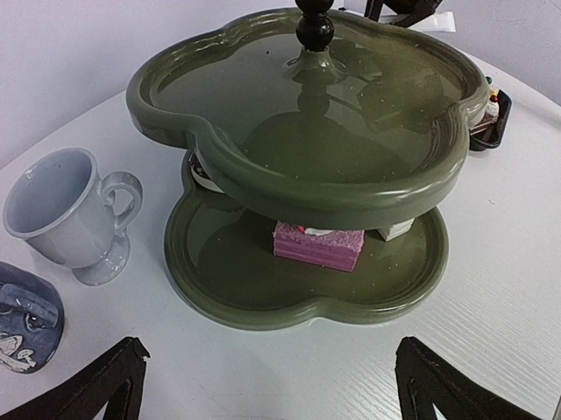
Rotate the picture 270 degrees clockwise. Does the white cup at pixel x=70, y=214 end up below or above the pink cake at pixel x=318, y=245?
below
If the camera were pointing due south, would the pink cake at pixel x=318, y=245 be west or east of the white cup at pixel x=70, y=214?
west
